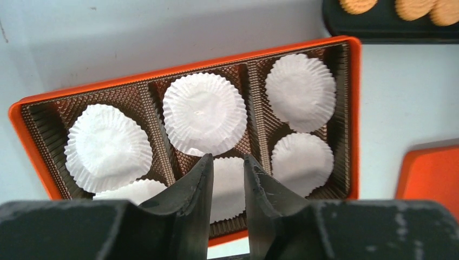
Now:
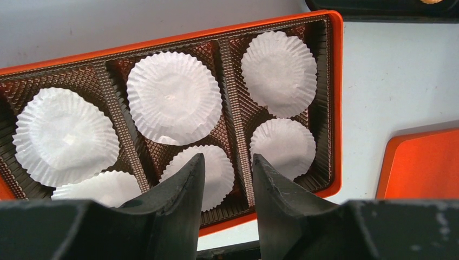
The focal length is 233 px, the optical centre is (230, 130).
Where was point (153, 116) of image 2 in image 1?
[183, 129]
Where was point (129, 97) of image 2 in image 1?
[164, 113]
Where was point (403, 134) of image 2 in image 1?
[419, 149]
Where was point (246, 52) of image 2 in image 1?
[270, 72]
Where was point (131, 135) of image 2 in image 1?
[166, 147]
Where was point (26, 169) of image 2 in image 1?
[73, 176]
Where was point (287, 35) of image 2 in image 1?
[308, 57]
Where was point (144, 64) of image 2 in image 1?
[178, 83]
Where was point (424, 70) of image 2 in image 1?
[439, 87]
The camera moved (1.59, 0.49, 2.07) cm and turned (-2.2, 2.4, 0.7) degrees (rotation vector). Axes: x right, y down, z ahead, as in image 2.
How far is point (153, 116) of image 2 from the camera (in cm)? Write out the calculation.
Match in image 1: (183, 129)
Lens distortion: small
With the camera's turn undone = (183, 129) rotated by (2.2, -2.4, -0.7) degrees = (173, 121)
Disparity in x = 173 - 153 = 20 px
Pixels from centre = 173 - 230 = -57 px
Depth = (focal length · move right - pixels from centre · move ahead) / disparity = (233 · 1.59 - (-57) · 2.07) / 20 = (370.47 - (-117.99)) / 20 = 488.46 / 20 = 24.4 cm
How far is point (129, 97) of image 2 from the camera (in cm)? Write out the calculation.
Match in image 1: (164, 113)
Lens distortion: small
With the camera's turn undone = (164, 113) rotated by (2.2, -2.4, -0.7) degrees = (153, 105)
Disparity in x = 153 - 129 = 24 px
Pixels from centre = 153 - 230 = -77 px
Depth = (focal length · move right - pixels from centre · move ahead) / disparity = (233 · 1.59 - (-77) · 2.07) / 24 = (370.47 - (-159.39)) / 24 = 529.86 / 24 = 22.1 cm
